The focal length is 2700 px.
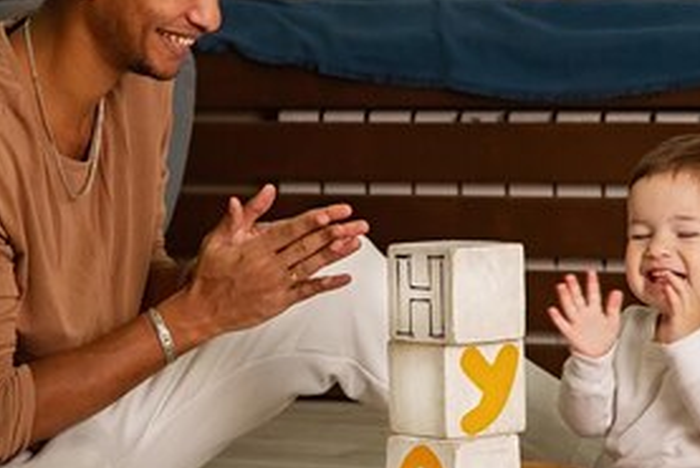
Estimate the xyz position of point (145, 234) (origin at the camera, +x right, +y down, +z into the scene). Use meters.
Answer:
(-0.21, 0.00, 2.80)

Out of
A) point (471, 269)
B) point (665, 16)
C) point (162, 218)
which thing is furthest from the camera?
point (665, 16)

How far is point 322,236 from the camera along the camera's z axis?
8.45 feet

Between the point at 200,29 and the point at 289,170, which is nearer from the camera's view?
the point at 200,29

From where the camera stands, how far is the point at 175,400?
2.77 m

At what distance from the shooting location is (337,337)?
276 cm

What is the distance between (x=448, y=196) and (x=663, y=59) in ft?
1.33

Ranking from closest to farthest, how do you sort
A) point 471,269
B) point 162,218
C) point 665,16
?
1. point 471,269
2. point 162,218
3. point 665,16

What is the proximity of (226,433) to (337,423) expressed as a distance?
1.19 m

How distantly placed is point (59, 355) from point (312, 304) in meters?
0.28

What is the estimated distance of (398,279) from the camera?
2.51 meters

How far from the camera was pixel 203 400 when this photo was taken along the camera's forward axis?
277cm

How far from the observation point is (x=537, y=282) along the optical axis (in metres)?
4.07

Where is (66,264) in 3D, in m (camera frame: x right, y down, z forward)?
(-0.28, 0.03, 2.68)

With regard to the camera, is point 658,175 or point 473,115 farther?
point 473,115

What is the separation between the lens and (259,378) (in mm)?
2770

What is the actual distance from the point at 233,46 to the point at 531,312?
630 mm

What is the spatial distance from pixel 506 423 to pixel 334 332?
1.02 ft

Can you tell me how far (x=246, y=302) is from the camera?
2603mm

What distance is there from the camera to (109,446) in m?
2.75

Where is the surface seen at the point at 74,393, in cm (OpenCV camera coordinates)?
(-27, 15, 261)

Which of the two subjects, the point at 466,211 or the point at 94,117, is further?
the point at 466,211

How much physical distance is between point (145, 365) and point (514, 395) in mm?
371
